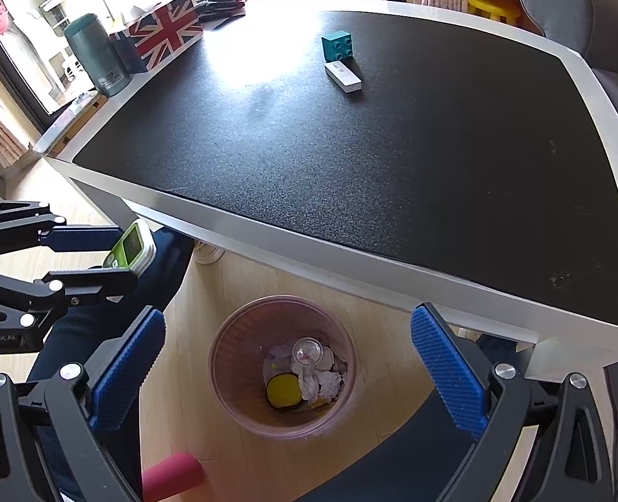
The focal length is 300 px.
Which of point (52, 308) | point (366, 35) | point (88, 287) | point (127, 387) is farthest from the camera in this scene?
point (366, 35)

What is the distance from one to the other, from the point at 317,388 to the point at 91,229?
48.6cm

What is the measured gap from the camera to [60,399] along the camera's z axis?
0.05m

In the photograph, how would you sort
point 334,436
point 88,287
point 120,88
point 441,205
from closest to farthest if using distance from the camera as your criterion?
point 88,287, point 441,205, point 120,88, point 334,436

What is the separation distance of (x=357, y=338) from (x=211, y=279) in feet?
1.22

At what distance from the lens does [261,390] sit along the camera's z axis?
1.764 feet

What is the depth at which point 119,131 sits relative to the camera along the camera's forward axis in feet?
1.03

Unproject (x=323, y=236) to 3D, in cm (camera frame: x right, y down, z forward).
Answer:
(1.0, -1.0, 20.1)

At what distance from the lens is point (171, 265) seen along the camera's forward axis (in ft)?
1.62

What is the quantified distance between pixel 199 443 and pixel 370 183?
624mm

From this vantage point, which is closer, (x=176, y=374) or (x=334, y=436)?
(x=334, y=436)

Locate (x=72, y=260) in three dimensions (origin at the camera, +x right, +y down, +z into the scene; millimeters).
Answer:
(-812, 51, 811)

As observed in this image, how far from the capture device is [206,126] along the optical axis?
0.919ft

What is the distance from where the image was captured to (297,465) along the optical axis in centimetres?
49.1

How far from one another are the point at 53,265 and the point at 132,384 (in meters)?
1.13

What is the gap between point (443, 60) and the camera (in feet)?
0.96

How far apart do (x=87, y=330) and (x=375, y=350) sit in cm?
51.4

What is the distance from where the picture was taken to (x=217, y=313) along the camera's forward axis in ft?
2.20

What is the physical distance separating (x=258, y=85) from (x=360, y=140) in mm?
155

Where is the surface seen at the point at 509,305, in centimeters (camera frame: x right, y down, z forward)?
(13.5, 3.9, 16.9)

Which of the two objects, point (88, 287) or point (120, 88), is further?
point (120, 88)

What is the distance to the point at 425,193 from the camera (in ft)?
0.68

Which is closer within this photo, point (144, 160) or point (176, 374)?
point (144, 160)
